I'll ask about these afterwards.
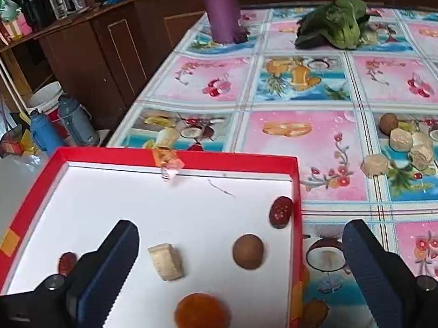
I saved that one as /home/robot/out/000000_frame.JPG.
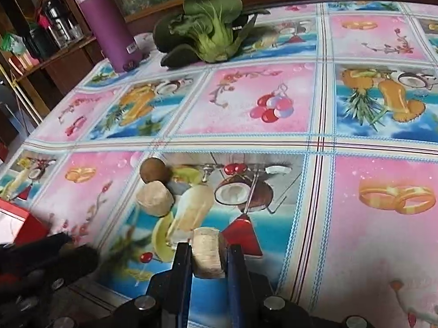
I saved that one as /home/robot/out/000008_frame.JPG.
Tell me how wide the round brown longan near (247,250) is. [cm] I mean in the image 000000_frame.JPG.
2.4 cm

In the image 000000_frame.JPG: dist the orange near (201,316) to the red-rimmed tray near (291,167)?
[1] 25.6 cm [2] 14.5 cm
2

